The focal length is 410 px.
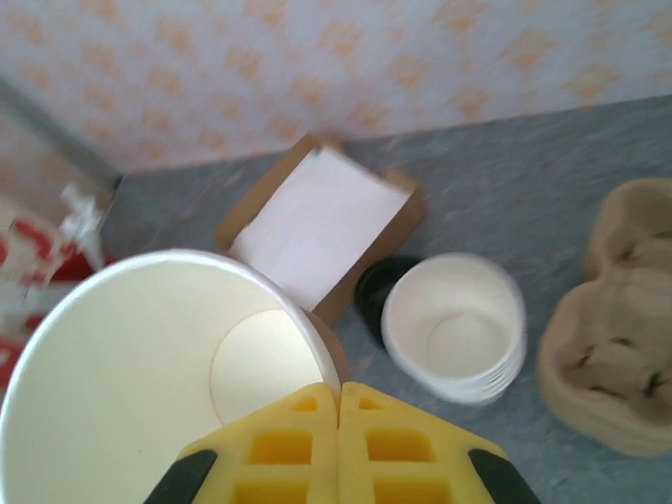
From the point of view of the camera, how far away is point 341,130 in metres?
0.637

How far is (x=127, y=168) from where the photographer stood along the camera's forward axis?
835mm

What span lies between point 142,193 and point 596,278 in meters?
0.737

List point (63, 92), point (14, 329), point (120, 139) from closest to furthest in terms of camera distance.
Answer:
point (14, 329)
point (63, 92)
point (120, 139)

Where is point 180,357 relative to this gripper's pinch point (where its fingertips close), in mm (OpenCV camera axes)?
(-56, 3, 48)

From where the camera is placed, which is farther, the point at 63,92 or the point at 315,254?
the point at 63,92

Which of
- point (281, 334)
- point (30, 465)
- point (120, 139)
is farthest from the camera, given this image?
point (120, 139)

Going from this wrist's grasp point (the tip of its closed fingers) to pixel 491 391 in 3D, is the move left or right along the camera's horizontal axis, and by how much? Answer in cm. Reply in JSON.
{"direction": "right", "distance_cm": 10.6}

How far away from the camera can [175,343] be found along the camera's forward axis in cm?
13.8

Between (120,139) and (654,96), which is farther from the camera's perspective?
(120,139)

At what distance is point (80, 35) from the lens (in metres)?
0.566

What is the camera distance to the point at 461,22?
1.517 ft

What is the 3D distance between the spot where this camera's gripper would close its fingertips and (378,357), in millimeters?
378

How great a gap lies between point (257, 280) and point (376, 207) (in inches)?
17.59

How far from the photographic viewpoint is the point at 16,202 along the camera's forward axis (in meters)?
0.697

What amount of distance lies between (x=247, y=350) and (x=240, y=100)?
546 millimetres

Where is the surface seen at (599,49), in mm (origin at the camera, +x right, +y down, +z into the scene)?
(295, -226, 462)

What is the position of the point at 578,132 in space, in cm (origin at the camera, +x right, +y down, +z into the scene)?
(29.8, -14.5, 51.1)

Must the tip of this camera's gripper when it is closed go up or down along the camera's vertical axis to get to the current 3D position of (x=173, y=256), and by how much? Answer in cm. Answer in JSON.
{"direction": "up", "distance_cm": 3.3}

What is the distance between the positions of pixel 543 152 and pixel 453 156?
0.366 ft

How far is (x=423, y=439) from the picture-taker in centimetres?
7.0

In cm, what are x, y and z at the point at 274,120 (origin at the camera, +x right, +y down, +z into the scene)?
(-10.3, -20.2, 64.4)

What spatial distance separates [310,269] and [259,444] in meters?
0.449

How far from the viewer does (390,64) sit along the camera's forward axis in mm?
524

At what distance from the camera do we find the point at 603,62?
474 mm

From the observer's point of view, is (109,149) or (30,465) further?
(109,149)

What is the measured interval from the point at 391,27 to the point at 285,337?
447 millimetres
